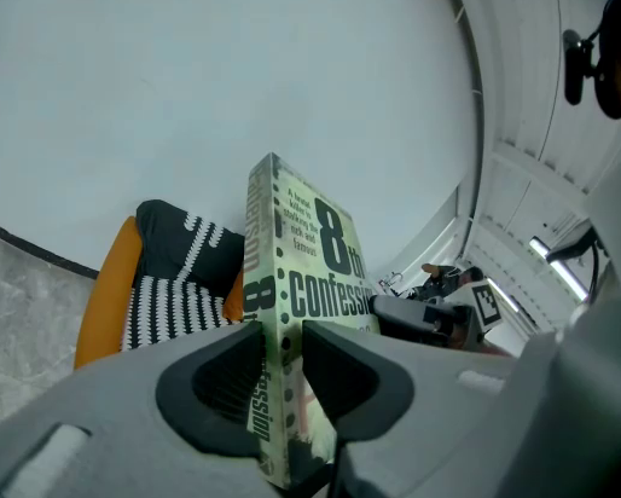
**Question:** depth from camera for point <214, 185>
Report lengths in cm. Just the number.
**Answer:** 46.8

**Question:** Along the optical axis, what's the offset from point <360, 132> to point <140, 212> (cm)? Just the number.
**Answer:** -20.7

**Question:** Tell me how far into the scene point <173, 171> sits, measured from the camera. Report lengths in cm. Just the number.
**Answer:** 38.8

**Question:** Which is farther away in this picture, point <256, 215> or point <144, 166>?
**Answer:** point <144, 166>

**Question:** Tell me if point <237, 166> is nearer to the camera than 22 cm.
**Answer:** no

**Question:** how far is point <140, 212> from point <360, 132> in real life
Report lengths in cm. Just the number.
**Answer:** 71.8

